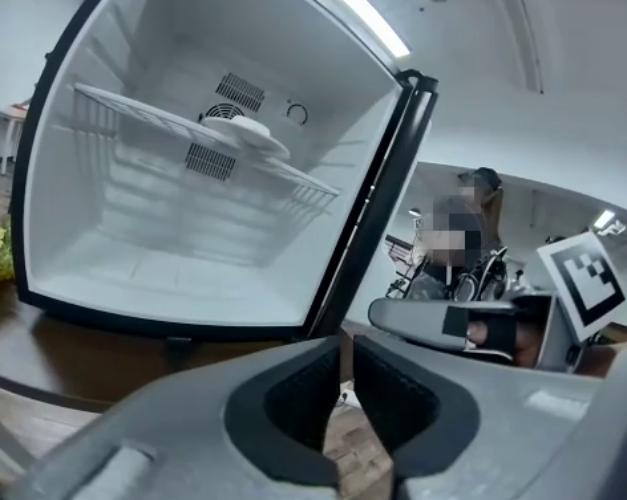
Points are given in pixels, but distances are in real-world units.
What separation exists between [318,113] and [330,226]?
282 mm

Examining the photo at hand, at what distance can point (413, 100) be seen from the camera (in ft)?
0.735

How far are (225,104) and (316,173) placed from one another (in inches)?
8.59

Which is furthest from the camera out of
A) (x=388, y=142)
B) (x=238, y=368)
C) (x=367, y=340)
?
(x=388, y=142)

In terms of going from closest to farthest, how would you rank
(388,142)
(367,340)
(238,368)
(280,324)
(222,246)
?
(238,368) < (367,340) < (388,142) < (280,324) < (222,246)

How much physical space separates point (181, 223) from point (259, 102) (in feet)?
0.918

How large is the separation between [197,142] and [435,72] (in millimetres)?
2939

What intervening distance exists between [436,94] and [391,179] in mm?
156

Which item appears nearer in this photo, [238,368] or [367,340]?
[238,368]

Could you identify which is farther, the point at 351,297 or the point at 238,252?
the point at 238,252

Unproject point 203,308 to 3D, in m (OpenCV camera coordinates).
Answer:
(-0.148, 0.078, 0.256)

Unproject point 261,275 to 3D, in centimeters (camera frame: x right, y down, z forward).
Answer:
(-10.9, 5.2, 41.8)

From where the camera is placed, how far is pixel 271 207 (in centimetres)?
44.3

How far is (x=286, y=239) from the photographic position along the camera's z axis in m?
0.409

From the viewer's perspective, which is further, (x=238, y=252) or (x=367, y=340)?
(x=238, y=252)

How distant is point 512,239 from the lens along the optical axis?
7.334 ft

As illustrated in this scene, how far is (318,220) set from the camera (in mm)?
327

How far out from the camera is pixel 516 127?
1138 mm

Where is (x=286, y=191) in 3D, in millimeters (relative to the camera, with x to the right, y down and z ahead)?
(-62, -129, 439)

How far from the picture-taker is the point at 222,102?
0.314 meters

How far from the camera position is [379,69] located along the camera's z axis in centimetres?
21.6

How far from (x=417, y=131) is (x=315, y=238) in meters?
0.225

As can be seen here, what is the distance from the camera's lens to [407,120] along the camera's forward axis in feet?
0.758
